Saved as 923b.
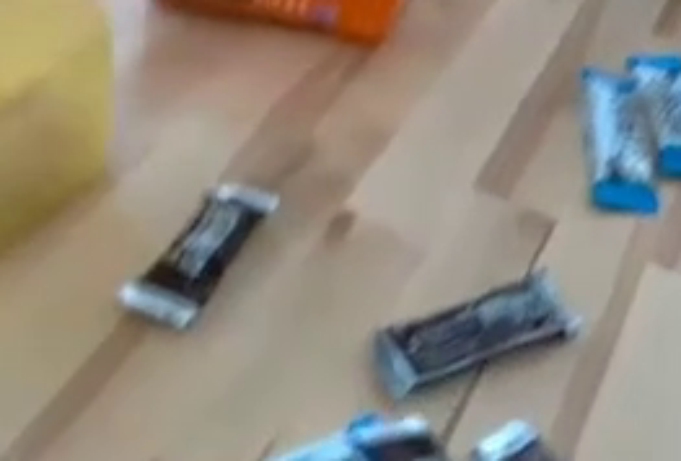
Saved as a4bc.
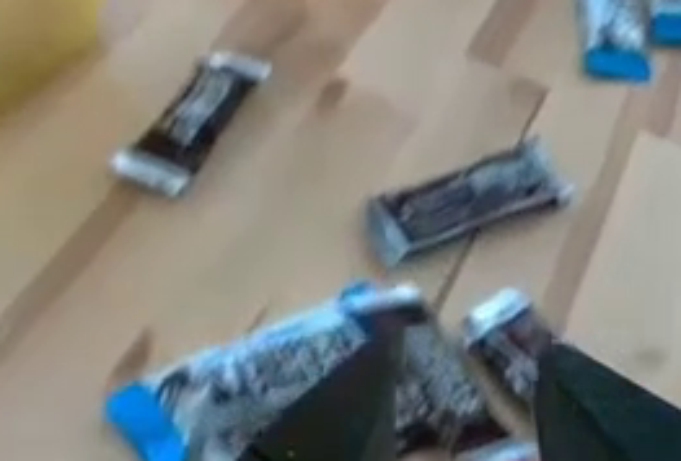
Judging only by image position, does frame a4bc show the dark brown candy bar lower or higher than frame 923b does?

higher

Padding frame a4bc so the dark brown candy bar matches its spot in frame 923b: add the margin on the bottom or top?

top

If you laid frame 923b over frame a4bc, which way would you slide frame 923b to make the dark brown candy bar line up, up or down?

up

